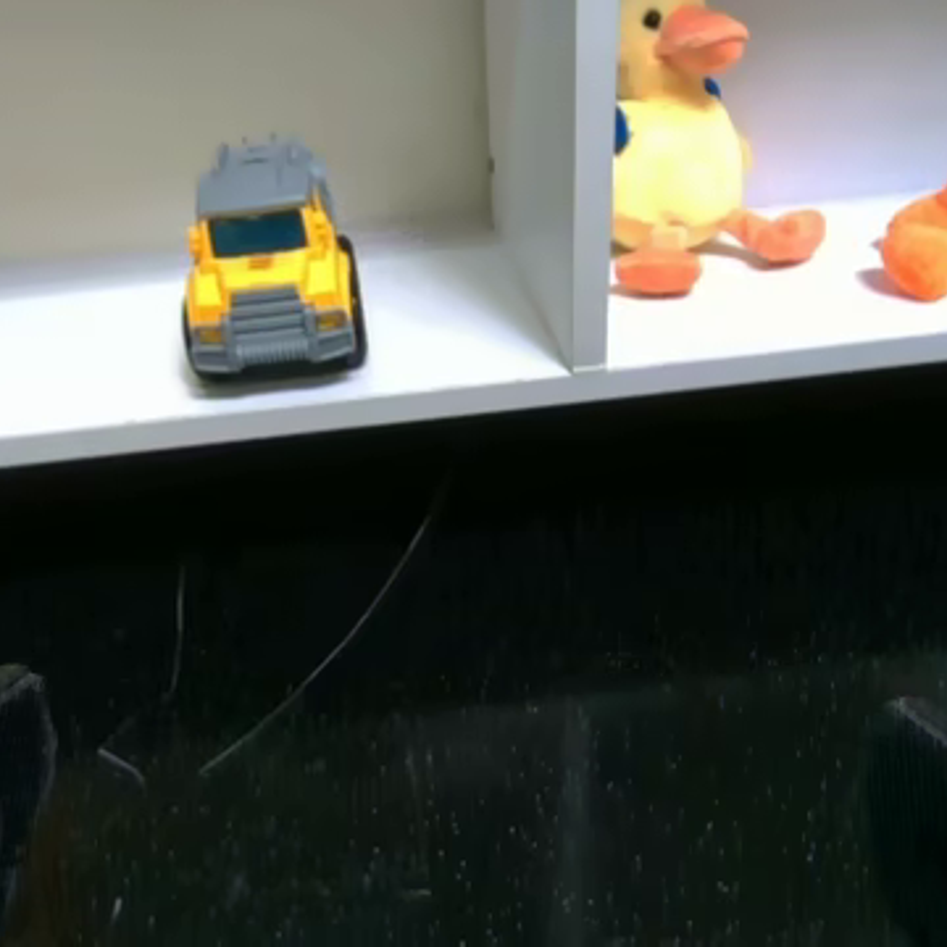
Between the yellow duck @ (679,145) and the yellow toy truck @ (269,319), which is nearer the lens? Answer in a sentence.
Weighing the yellow toy truck @ (269,319) against the yellow duck @ (679,145) for camera distance, the nearer is the yellow toy truck.

What's the actual width across the yellow toy truck @ (269,319)? Round it. Answer in a sentence.
The physical width of the yellow toy truck @ (269,319) comes out to 0.05 metres.

